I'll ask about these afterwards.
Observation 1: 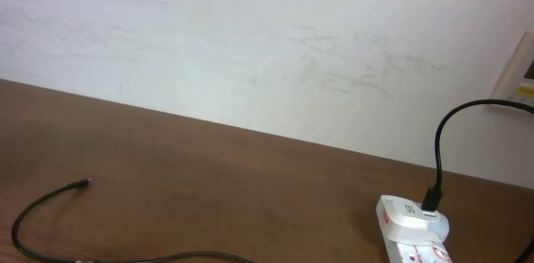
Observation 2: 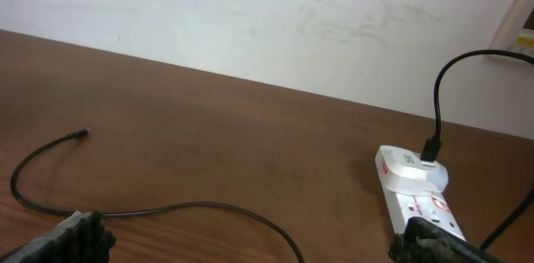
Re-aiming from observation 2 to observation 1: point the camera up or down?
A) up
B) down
A
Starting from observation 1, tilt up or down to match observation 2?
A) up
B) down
B
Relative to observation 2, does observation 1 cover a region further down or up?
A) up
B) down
A
